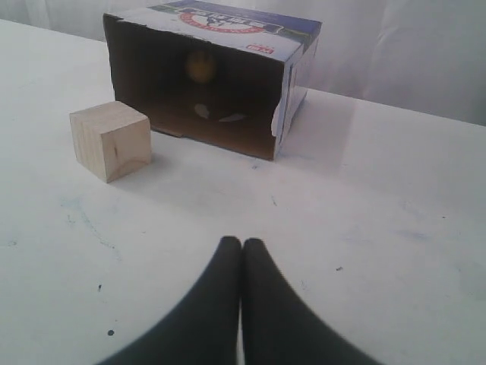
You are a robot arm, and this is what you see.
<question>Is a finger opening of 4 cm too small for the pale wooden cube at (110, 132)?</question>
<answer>Yes</answer>
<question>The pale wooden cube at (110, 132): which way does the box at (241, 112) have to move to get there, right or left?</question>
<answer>left</answer>
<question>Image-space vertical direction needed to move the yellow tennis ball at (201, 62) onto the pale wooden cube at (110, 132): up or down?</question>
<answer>down</answer>
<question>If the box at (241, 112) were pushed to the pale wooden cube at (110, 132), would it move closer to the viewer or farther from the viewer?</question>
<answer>closer</answer>
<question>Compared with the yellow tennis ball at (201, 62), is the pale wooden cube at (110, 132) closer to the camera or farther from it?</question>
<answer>closer</answer>
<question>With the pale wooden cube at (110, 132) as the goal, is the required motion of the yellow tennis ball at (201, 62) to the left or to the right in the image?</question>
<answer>left</answer>
